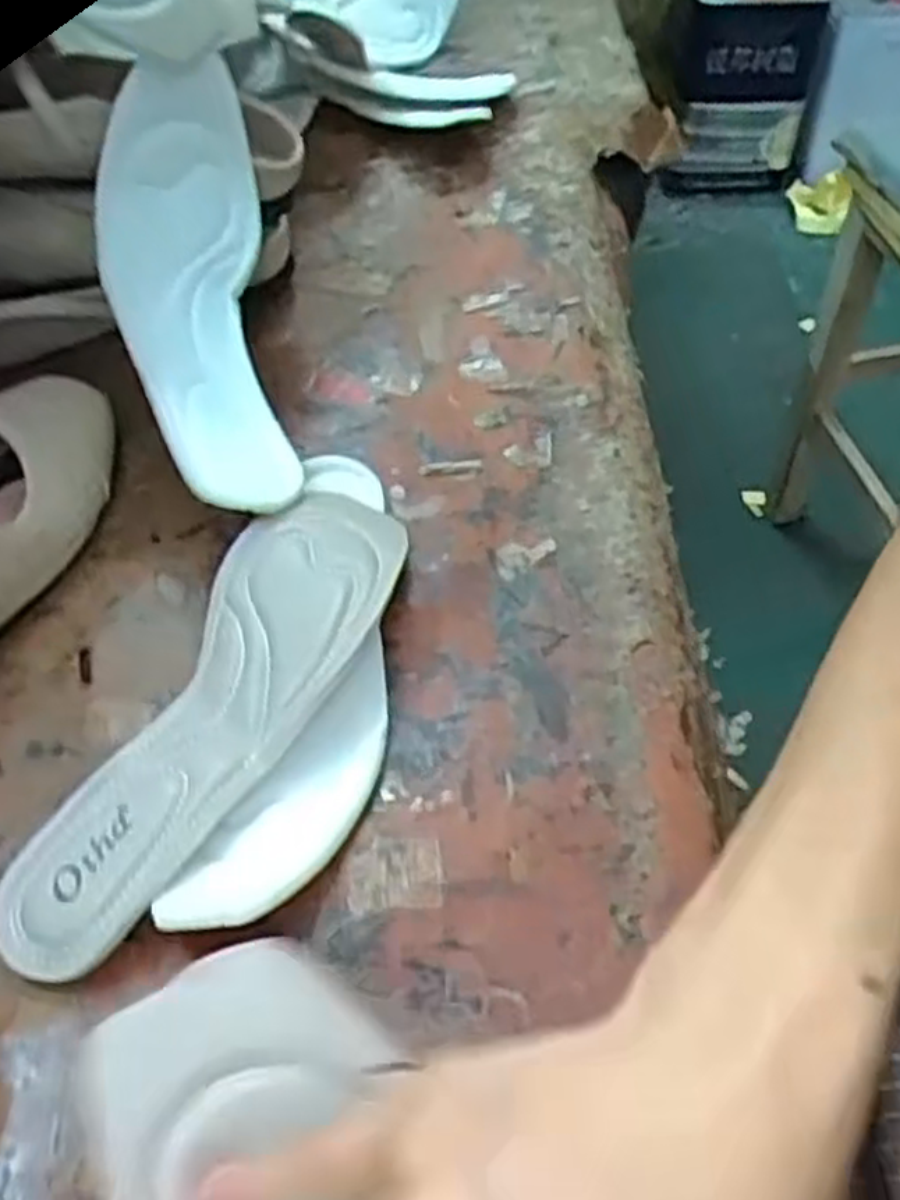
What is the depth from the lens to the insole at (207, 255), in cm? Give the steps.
Edge pixels: (152, 64), (223, 507)
Real span parallel to the image plane ≈ 21.6 cm
Apparent span = √((223 - 152)² + (507 - 64)²) = 449 px
Focal length ≈ 1060 px
Depth = focal length × real span / apparent span = 1060 × 21.6 / 449 = 51.0 cm
